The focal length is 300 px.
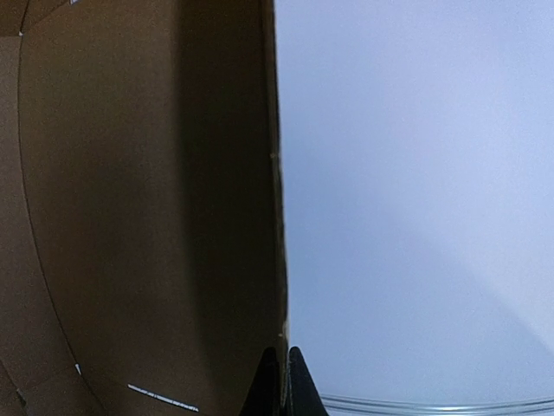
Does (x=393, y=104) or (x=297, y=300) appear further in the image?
(x=297, y=300)

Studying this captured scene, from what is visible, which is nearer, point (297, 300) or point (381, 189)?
point (381, 189)

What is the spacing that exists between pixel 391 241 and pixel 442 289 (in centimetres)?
15.6

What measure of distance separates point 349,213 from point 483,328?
408 mm

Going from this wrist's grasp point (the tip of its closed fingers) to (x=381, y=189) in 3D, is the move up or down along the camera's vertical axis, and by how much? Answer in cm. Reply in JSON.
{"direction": "up", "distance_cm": 8.6}

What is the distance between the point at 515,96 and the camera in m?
0.417

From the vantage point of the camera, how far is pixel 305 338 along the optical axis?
0.662m

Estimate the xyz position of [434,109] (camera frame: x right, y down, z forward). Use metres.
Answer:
(0.296, -0.184, 0.487)

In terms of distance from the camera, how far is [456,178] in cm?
49.2

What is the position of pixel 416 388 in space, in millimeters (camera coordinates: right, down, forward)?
(341, 448, 577)

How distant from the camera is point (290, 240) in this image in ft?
2.086

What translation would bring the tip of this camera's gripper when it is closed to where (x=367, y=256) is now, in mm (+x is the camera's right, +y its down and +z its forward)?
(181, 50, 487)

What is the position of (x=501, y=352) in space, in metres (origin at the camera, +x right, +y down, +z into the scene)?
(0.517, 0.337, 0.489)

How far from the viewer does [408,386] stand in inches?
22.99

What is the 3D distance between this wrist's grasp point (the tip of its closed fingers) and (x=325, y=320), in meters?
0.590

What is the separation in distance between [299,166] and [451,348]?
0.536 meters

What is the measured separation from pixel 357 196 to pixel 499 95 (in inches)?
14.22

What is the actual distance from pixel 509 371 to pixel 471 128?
1.900 feet

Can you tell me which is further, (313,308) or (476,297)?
(313,308)

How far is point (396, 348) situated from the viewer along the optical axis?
0.584 meters

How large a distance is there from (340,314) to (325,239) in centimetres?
17.6

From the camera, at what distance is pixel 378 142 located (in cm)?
53.8

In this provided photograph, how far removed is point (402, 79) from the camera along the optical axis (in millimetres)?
499

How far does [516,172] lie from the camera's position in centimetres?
44.2
